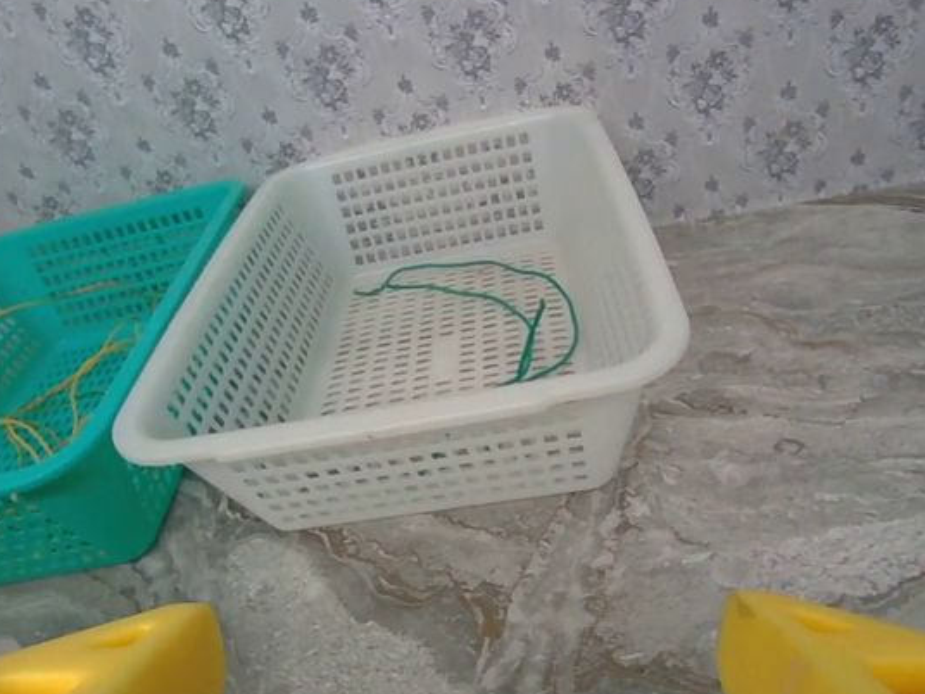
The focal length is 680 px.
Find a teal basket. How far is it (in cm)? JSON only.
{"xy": [7, 517], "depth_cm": 32.9}
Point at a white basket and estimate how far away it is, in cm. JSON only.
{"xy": [280, 370], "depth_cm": 44.2}
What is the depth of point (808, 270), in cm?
46.4
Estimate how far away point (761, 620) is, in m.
0.082
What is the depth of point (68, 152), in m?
0.575
